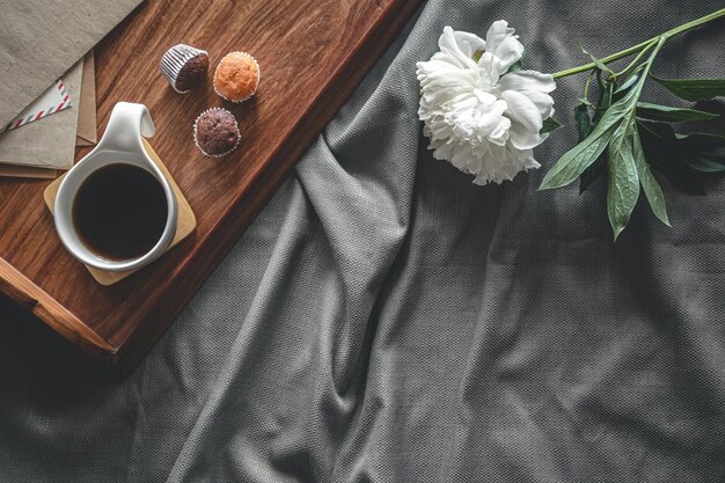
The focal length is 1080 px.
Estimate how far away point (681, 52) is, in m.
0.82
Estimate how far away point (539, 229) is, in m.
0.83
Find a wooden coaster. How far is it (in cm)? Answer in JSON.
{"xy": [181, 225], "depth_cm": 81.4}
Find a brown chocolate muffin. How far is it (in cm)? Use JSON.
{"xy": [215, 132], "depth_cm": 80.1}
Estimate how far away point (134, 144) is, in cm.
77.8
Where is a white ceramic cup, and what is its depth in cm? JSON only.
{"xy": [105, 155], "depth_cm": 78.7}
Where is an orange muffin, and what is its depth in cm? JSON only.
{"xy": [236, 77], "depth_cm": 80.0}
